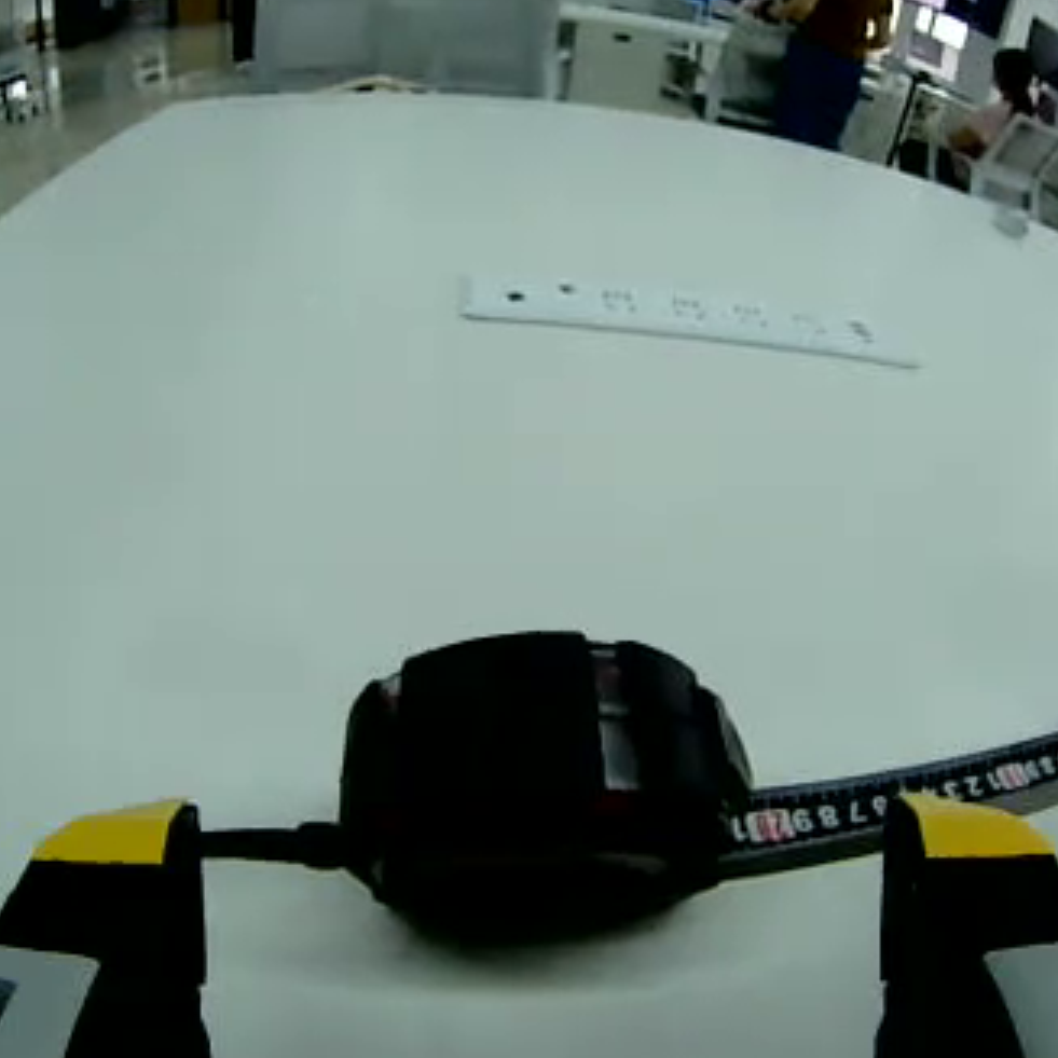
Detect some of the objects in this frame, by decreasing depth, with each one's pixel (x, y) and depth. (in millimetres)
white office chair: [745, 79]; 2758 mm
white power strip: [561, 302]; 395 mm

